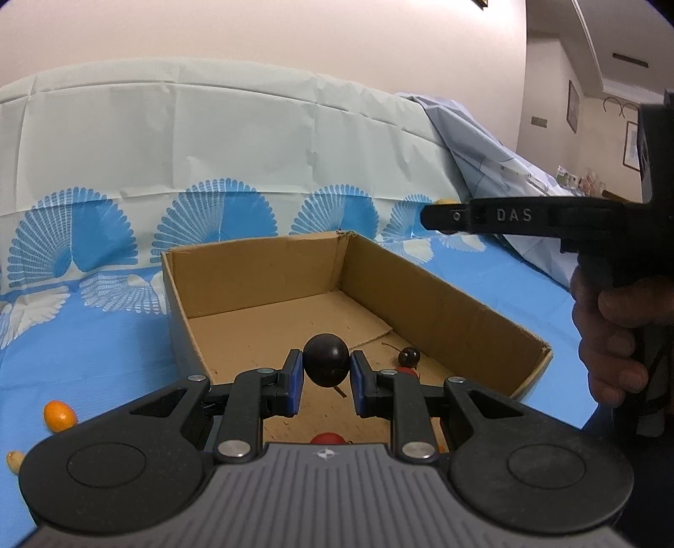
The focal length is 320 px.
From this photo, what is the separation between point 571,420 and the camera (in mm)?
306

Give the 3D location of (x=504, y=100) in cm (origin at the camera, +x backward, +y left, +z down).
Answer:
(-137.4, -101.0, -104.2)

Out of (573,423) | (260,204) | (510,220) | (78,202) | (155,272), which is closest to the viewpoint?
(510,220)

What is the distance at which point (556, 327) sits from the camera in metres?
0.53

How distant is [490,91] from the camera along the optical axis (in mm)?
1267

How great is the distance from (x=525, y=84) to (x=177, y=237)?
3093 mm

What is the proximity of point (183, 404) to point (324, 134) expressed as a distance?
2.346ft

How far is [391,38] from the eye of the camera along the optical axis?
829 mm

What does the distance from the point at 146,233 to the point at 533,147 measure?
10.277 feet

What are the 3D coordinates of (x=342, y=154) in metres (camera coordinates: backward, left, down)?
(-0.721, -0.035, -0.310)

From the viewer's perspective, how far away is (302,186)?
0.68 metres

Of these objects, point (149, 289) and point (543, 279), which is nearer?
point (149, 289)

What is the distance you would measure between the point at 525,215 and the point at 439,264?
66.4 centimetres

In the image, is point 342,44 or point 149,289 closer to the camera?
point 149,289

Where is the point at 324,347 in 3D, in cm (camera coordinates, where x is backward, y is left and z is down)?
(-14.2, 0.2, 3.0)

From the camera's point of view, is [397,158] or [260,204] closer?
[260,204]

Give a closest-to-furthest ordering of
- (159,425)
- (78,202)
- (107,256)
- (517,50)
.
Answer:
1. (159,425)
2. (78,202)
3. (107,256)
4. (517,50)

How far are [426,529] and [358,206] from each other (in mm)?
779

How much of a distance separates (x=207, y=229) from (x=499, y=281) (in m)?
0.69

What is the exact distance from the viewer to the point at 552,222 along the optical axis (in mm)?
115

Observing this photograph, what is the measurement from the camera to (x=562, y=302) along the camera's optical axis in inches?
25.45

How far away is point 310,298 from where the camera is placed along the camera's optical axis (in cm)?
48.3

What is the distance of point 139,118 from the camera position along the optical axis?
432mm
